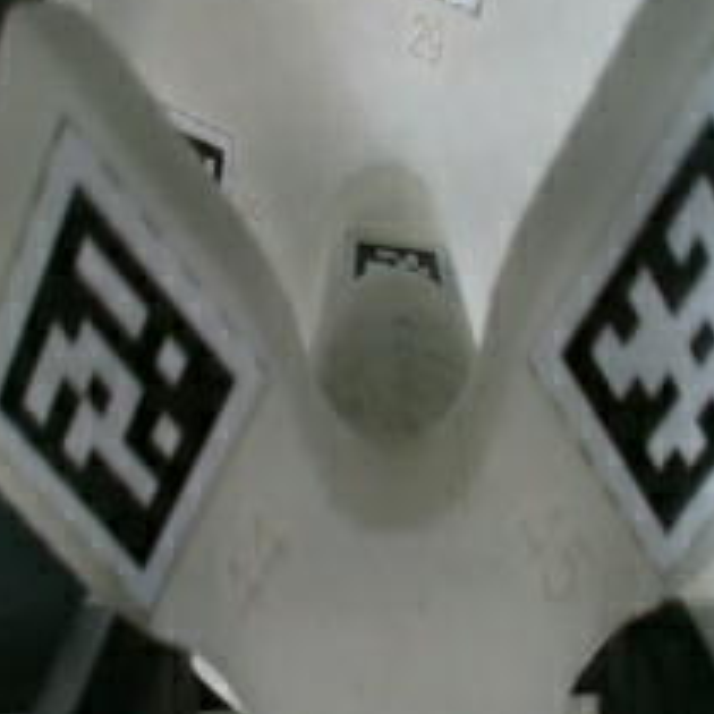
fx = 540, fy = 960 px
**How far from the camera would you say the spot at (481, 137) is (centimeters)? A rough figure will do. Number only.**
16

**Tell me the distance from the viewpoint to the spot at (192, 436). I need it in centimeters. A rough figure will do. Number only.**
6

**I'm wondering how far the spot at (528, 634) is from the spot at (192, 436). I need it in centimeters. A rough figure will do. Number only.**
4

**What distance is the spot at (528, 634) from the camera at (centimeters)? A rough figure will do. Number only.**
6

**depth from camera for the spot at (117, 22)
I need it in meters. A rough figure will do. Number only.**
0.15

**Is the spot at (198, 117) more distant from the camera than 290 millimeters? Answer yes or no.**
no

